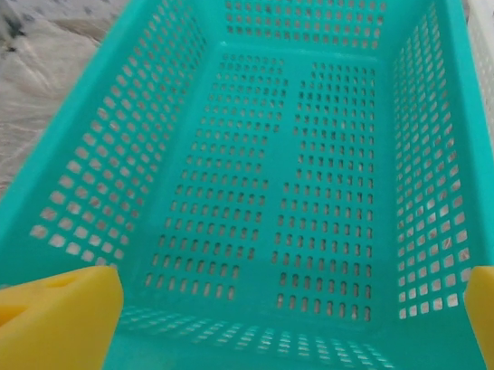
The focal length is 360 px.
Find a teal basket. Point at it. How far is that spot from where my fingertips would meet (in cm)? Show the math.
Where the fingertips would meet: pixel (292, 287), depth ≈ 9.3 cm
Teal basket: pixel (268, 147), depth ≈ 32.5 cm
Forward = object depth - fingertip depth = 32.5 - 9.3 = 23.2 cm
Right of the fingertips ≈ -1.9 cm
Down from the fingertips ≈ -4.0 cm
Total distance = sqrt(forward^2 + right^2 + down^2) = sqrt(23.2^2 + (-1.9)^2 + (-4.0)^2) = 23.6 cm
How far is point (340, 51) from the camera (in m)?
0.380
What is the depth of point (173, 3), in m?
0.312
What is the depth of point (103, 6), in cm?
44.3
